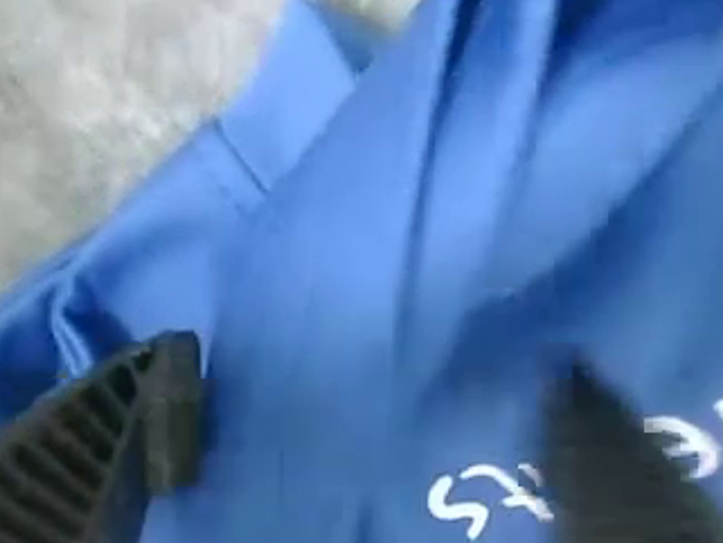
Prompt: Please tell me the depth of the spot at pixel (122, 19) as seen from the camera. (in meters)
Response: 0.146 m, roughly.

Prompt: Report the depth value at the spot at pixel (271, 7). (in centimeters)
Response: Somewhere near 14.8 cm.

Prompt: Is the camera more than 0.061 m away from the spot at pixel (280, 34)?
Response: yes

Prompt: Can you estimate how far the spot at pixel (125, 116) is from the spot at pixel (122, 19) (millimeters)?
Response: Best guess: 15 mm.

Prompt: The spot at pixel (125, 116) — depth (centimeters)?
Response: That's 15.1 cm.

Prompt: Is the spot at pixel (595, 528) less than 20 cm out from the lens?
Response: yes

